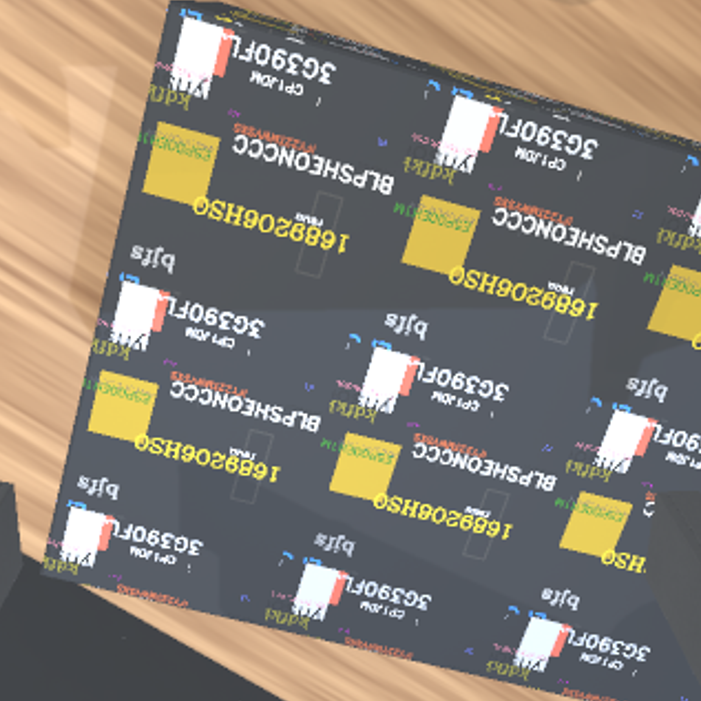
In your own frame, how far and which ways do you need to move to touch the box near (463, 363)? A rough figure will do.

3 cm to the right, then 1 cm up, then 4 cm forward

To aim at the point at (350, 326), where should the TCP go, across and up or down? A rough figure will do.

0 cm to the right, then 2 cm up

Which direction and how far sideways to align the fingertips with the point at (153, 43)? A rough figure will do.

5 cm to the left

